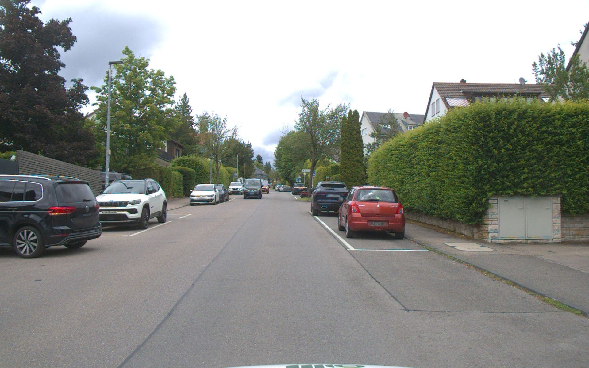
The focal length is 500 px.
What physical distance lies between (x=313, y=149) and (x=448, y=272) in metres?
40.9

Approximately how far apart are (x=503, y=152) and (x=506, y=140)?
330 millimetres

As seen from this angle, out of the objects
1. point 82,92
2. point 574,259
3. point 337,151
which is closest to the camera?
point 574,259

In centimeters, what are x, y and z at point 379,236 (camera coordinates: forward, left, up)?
(1502, -244, -160)

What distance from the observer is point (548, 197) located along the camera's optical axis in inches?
536

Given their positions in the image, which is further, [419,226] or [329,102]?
[329,102]

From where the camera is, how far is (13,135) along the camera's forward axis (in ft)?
96.6

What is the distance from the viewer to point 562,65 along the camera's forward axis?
749 inches

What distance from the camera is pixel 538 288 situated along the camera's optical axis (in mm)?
7312

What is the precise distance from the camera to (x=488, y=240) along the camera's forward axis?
13.6 meters

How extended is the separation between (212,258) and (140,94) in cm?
2721

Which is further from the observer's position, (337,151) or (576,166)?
(337,151)

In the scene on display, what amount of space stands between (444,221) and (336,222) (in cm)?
462

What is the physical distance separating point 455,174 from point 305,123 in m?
31.7

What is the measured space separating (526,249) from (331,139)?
3391 centimetres

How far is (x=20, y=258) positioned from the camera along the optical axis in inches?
420

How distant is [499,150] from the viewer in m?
13.5

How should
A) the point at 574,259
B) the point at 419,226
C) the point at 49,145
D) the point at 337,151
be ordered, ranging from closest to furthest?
the point at 574,259 → the point at 419,226 → the point at 49,145 → the point at 337,151

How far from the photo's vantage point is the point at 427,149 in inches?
656

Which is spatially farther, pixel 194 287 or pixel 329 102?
pixel 329 102

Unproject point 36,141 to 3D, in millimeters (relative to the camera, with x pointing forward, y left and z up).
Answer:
(29125, 15429, 2207)

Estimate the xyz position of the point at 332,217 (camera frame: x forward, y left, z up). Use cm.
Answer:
(2254, -148, -159)

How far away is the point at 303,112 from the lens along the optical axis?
4697 centimetres
